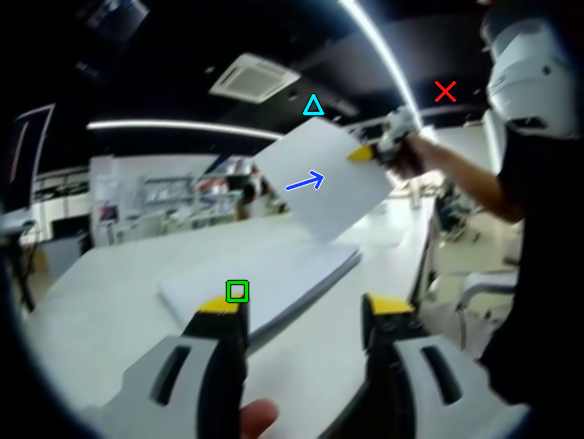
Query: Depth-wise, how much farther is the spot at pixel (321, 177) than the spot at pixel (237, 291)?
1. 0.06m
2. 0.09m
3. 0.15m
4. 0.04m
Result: 3
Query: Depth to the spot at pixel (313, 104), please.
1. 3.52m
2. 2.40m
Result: 1
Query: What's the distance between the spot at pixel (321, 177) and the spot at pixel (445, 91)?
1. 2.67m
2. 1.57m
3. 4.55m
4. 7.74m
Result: 3
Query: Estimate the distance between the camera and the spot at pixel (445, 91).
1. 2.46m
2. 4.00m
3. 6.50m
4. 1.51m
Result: 1
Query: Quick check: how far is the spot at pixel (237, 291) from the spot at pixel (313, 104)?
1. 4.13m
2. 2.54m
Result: 1
